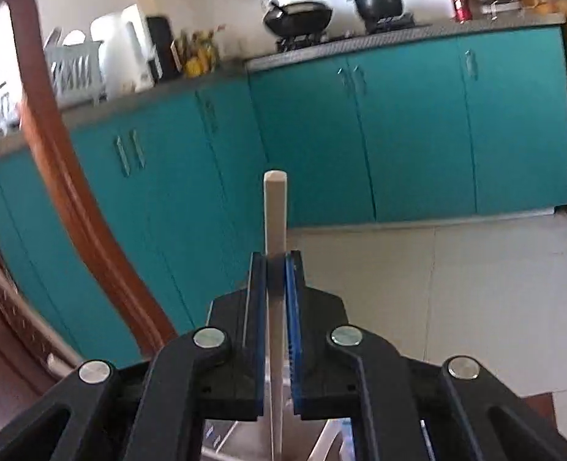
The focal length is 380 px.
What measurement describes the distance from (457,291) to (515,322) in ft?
0.770

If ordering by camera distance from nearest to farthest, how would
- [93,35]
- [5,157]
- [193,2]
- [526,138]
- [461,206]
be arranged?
1. [5,157]
2. [93,35]
3. [526,138]
4. [461,206]
5. [193,2]

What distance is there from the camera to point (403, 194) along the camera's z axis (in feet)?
4.646

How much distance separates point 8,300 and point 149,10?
167.6 centimetres

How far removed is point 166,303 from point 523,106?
132.2cm

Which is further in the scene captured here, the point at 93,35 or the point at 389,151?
the point at 389,151

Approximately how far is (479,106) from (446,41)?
25.7cm

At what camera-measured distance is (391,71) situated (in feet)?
3.940

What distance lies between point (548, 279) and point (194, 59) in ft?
5.644

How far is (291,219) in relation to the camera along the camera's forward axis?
5.407 feet

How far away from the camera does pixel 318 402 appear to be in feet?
0.238

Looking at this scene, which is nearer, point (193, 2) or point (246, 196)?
point (246, 196)

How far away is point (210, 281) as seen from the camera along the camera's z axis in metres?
1.168

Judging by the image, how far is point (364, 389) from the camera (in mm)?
69

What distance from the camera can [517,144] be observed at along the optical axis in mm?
1159

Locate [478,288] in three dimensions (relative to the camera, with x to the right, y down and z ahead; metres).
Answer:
(0.605, 0.199, 1.062)

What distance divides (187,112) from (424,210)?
959 millimetres

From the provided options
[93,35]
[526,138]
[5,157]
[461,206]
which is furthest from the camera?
[461,206]

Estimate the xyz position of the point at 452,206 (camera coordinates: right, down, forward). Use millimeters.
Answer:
(660, -76, 1369)

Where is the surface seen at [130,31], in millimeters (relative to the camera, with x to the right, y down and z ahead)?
(-428, -534, 871)

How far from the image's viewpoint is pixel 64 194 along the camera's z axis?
0.301 metres

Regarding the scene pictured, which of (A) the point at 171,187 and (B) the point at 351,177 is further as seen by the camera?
(B) the point at 351,177

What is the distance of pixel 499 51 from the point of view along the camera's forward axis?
1.026 m
